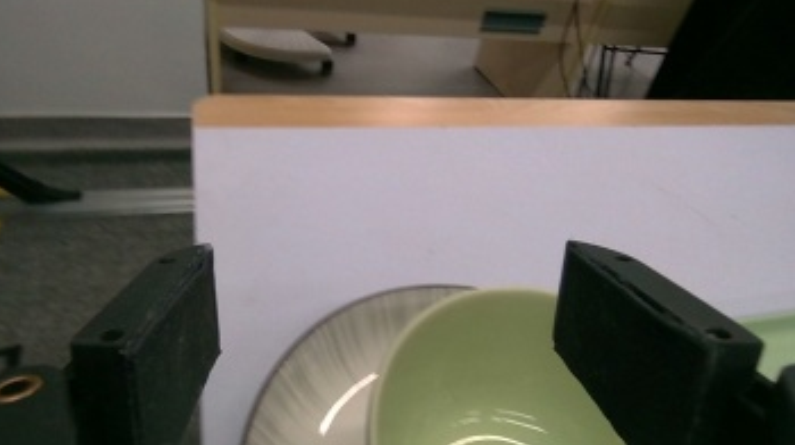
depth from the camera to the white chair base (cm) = 169.7
